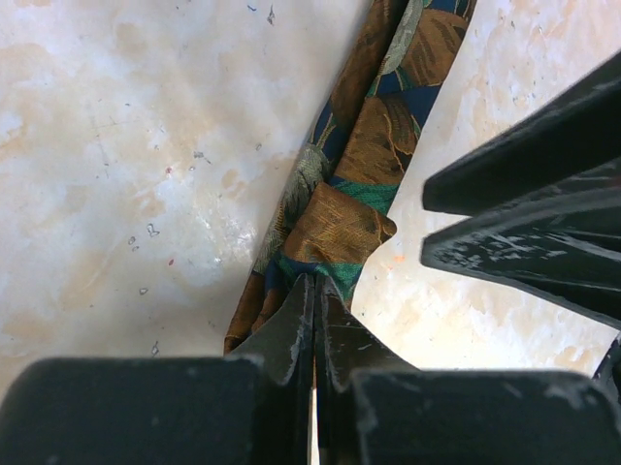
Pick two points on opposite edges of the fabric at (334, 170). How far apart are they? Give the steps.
Physical size ≈ 4.2 cm
Endpoints: (298, 155), (395, 195)
Size in the image = √((395 − 298)² + (195 − 155)²) = 105 px
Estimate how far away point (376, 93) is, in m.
0.164
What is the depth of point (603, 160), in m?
0.117
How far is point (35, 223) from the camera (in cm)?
11.3
